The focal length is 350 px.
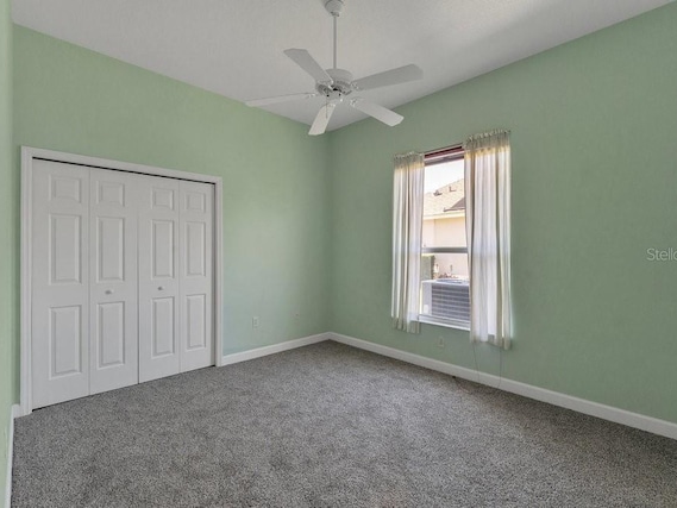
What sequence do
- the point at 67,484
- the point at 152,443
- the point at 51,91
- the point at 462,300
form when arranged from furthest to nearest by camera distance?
the point at 462,300 → the point at 51,91 → the point at 152,443 → the point at 67,484

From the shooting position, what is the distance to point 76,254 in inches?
119

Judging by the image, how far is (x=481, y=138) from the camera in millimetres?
3356

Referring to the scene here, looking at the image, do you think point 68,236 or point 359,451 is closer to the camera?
point 359,451

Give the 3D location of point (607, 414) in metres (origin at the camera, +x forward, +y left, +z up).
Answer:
(2.68, -2.05, -1.22)

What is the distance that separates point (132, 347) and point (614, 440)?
398cm

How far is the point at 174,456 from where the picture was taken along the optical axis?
2217mm

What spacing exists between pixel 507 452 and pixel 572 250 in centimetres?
165

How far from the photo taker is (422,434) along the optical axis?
249 cm

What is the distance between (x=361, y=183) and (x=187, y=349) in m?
2.86

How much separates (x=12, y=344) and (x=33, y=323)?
0.78 feet

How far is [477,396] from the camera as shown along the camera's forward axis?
3.12 m

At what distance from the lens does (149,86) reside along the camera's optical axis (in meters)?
3.40

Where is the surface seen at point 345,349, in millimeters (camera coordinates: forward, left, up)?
(4602, -93, -1246)

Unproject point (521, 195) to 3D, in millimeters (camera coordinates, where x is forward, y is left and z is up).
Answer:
(3143, -1637, 521)

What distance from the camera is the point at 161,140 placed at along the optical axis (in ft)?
11.4

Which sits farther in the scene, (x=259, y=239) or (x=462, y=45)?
(x=259, y=239)

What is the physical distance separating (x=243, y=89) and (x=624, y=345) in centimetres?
413

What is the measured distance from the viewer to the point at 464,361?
357 cm

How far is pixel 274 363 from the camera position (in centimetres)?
402

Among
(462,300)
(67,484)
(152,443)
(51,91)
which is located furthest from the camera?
(462,300)

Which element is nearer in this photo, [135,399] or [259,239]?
[135,399]

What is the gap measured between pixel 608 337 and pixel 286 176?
3.71m
